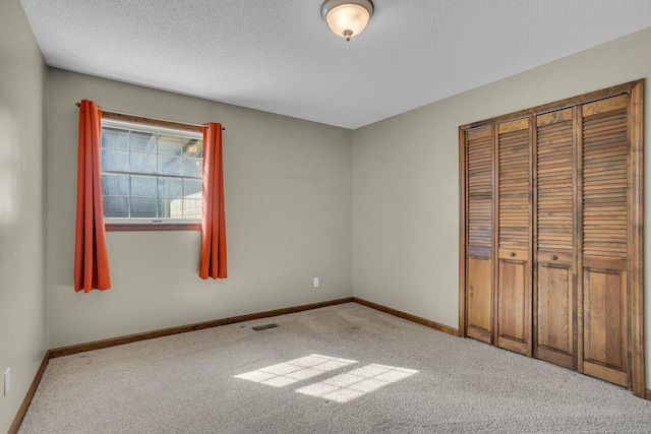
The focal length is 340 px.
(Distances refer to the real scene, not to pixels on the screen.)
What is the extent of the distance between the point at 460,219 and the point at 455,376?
5.17ft

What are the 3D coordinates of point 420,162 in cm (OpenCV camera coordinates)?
(111, -64, 402)

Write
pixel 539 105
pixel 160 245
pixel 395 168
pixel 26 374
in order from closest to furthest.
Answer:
pixel 26 374 < pixel 539 105 < pixel 160 245 < pixel 395 168

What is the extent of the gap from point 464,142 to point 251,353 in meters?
2.93

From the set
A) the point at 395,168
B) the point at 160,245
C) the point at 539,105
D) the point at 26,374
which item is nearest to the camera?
the point at 26,374

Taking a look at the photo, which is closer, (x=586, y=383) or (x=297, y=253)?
(x=586, y=383)

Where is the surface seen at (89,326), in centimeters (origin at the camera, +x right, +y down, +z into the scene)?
(-217, 101, 315)

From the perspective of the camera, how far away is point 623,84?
8.07 feet

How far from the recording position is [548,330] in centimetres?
288

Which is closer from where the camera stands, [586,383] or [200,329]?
[586,383]

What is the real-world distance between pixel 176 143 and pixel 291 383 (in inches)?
106

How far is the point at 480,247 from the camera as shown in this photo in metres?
3.42

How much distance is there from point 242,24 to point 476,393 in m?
2.99

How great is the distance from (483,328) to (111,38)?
13.2 ft

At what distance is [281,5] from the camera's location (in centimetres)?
211

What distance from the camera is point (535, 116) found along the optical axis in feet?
9.77

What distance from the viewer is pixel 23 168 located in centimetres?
222

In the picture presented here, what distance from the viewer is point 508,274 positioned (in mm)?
3186

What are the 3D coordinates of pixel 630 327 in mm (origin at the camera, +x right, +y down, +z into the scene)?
(2128, 775, 2404)

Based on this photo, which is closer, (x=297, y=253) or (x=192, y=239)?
(x=192, y=239)

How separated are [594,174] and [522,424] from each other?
188 cm

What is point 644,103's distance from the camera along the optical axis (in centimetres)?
236

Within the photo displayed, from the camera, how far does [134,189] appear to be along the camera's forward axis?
3.42 m
